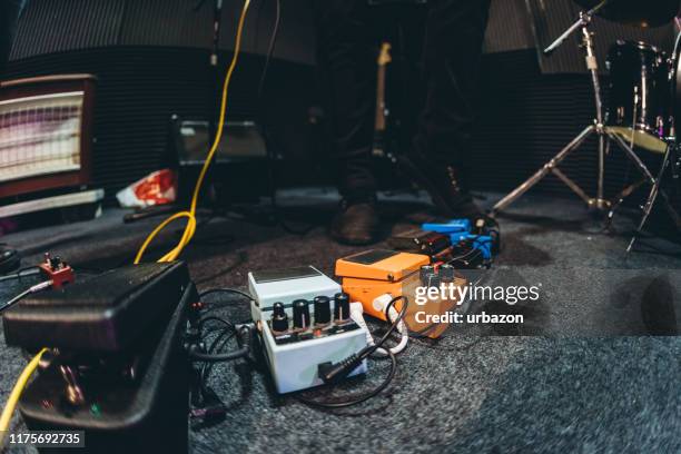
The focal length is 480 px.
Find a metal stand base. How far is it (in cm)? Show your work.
Position in the image: (574, 186)
Opposite edges: (494, 206), (643, 166)
Span in the image = √((643 − 494)² + (206 − 166)²) = 154 px
Physical span ≈ 42.2 cm
Depth = focal length × physical span ÷ span in the image = 480 × 42.2 ÷ 154 = 131.5 cm
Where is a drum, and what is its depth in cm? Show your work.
Position in the image: (639, 89)
Opposite edges: (629, 41), (650, 134)
Span in the image = √((650 − 629)² + (134 − 41)²) = 95 px
Physical span ≈ 22.9 cm
Depth = focal length × physical span ÷ span in the image = 480 × 22.9 ÷ 95 = 115.7 cm
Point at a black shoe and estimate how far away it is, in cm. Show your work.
Position in the image: (441, 186)
Opposite edges: (402, 155), (477, 217)
Span in the image = √((477 − 402)² + (217 − 155)²) = 97 px
Physical span ≈ 25.9 cm
Depth = focal length × physical span ÷ span in the image = 480 × 25.9 ÷ 97 = 128.2 cm
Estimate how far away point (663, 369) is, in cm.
65.3
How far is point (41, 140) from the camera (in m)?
1.305
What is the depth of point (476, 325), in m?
0.772
